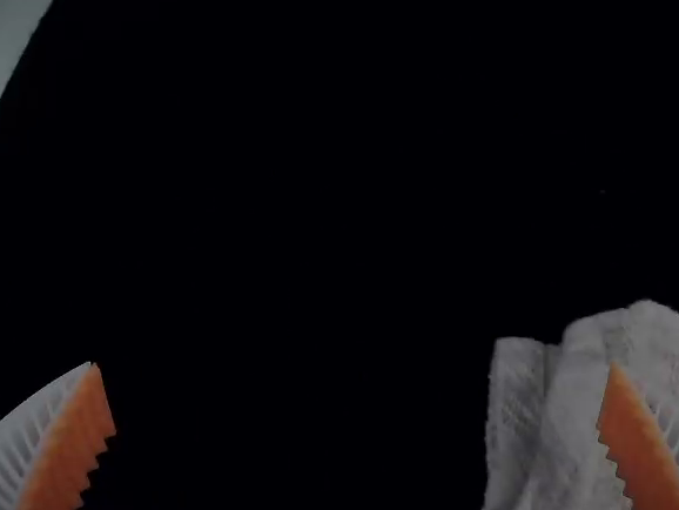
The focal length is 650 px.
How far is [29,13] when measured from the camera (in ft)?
1.55

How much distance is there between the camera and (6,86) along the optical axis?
36.9 cm

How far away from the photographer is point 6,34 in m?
0.46

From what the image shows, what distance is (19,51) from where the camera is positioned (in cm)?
43.0

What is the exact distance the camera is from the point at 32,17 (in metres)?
0.47

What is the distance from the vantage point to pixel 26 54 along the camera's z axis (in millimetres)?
390
